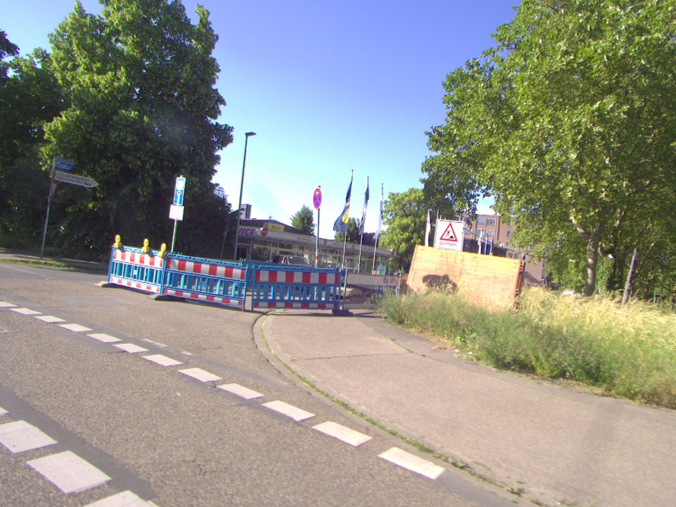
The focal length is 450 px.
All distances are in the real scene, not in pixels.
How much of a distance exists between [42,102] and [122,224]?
9031 millimetres

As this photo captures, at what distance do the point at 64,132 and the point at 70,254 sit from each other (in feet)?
15.4

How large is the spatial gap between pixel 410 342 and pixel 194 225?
641 inches

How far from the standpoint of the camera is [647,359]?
5.96 m

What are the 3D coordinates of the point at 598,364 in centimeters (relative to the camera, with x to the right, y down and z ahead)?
(379, 156, 622)

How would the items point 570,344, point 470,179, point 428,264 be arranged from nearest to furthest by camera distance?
point 570,344, point 428,264, point 470,179

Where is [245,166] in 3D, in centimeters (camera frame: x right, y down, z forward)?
(-476, -434, 2379)

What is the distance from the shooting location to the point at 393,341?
810cm

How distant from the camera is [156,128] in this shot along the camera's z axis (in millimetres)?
23458

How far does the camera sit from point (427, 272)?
1265cm

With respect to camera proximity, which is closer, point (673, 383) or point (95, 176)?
point (673, 383)

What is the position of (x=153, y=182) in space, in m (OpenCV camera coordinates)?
(-8.27, -3.08, 20.86)

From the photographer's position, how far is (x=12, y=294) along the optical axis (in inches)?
356

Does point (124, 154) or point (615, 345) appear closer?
point (615, 345)

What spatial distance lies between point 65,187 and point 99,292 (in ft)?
35.8

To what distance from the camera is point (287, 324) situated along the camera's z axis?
9374 mm

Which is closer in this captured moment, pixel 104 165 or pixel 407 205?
pixel 104 165

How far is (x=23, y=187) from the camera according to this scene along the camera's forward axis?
19.9 meters

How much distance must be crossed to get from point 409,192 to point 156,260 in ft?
180

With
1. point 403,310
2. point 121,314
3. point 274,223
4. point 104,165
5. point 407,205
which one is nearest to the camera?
point 121,314

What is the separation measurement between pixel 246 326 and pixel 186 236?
13.7m

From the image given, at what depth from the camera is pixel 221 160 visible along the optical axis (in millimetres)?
23421

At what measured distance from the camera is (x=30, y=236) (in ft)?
69.2
